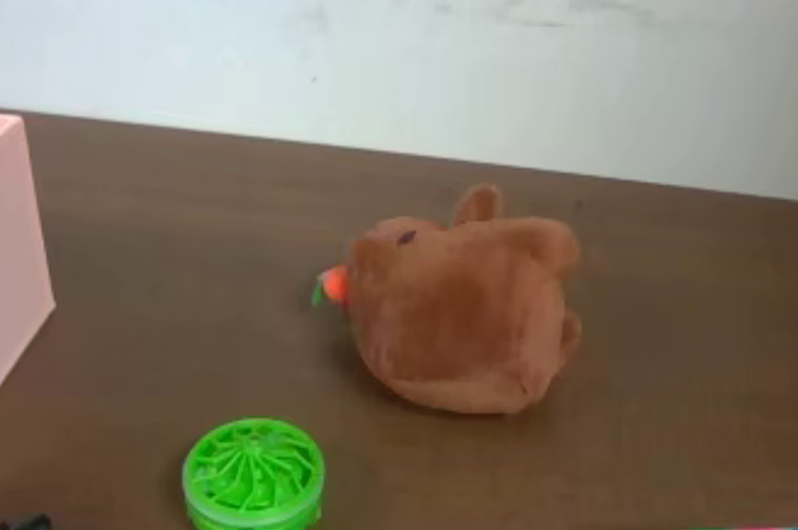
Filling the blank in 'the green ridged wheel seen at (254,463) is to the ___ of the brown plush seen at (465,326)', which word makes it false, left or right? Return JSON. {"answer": "right"}
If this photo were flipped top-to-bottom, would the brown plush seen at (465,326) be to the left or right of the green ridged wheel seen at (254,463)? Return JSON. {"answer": "right"}
